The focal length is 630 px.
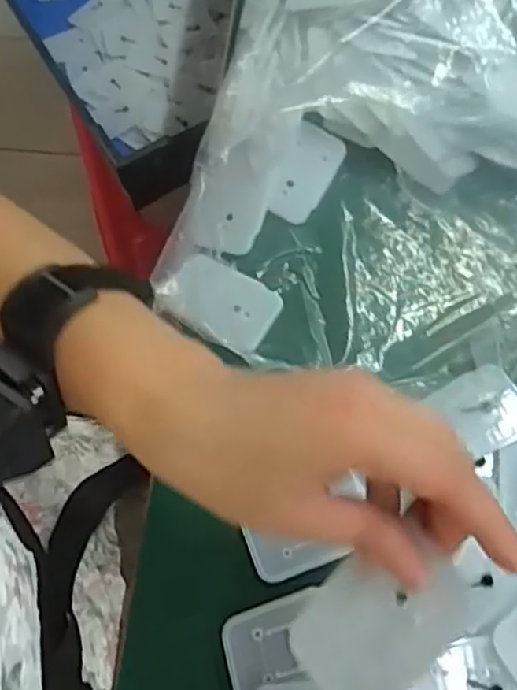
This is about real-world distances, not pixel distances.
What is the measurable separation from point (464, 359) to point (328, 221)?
124 millimetres

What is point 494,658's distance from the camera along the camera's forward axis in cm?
31.8

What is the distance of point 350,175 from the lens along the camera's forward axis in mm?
414

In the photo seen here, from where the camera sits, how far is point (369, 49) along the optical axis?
38.9 centimetres

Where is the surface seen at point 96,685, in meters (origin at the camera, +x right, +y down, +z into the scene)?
(-0.078, 0.164, 0.326)

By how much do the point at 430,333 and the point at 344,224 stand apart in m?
0.090

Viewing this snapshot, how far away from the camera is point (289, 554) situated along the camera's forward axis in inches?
13.60

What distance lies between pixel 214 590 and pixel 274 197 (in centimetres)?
26.2

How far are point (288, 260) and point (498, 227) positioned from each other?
0.454 feet

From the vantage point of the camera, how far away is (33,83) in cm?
135.3

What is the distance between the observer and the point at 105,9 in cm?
77.7

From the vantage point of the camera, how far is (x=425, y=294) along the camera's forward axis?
394mm

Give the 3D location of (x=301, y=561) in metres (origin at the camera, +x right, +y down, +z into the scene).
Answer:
(0.023, 0.113, 0.344)

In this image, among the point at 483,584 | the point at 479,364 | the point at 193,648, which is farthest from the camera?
the point at 193,648

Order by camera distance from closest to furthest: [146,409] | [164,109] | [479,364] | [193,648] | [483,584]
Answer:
1. [146,409]
2. [483,584]
3. [479,364]
4. [193,648]
5. [164,109]

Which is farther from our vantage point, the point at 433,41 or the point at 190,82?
the point at 190,82

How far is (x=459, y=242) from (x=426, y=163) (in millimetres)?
57

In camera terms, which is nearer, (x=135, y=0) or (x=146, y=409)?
(x=146, y=409)

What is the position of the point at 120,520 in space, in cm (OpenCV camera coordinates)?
(-9.4, 11.9, 45.0)

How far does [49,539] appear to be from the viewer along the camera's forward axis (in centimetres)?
35.8

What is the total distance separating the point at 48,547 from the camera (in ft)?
1.160

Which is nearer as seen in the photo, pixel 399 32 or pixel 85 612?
pixel 85 612

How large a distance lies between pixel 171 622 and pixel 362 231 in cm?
28.1
